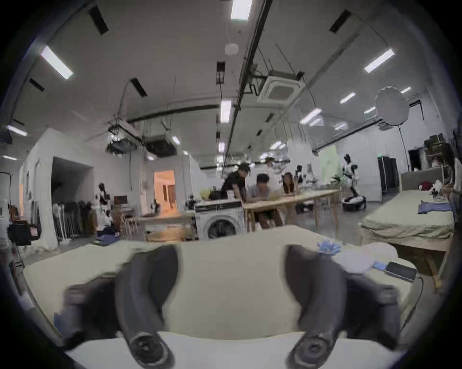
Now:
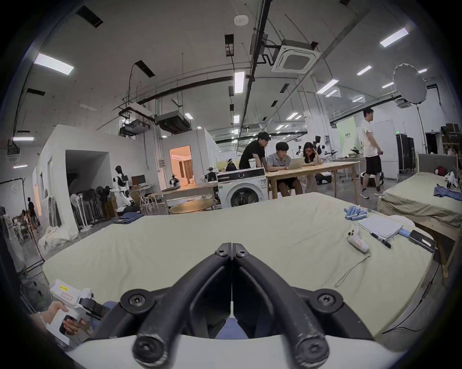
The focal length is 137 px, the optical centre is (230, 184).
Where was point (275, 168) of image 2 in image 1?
[254, 199]
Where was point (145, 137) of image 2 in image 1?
[131, 157]
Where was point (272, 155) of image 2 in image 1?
[252, 186]
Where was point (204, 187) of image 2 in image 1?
[183, 216]
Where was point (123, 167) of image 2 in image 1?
[107, 185]
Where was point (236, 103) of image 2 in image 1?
[222, 131]
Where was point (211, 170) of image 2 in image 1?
[192, 198]
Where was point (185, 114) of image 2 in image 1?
[173, 138]
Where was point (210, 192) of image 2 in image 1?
[189, 221]
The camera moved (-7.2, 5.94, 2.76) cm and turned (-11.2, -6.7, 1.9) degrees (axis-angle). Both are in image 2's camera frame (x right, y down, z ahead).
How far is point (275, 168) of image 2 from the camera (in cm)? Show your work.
Same point in image 1: (254, 199)
Lens distortion: small
Without the rotation = (254, 199) rotated by (11.2, 6.7, -1.9) degrees = (271, 171)
Parallax in x = 271 - 275 = -4 px, too small to triangulate
Depth by eye: about 218.5 cm
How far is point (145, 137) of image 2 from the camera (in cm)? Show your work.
Same point in image 1: (131, 157)
Lens distortion: too large to triangulate
Depth by eye: about 561.5 cm
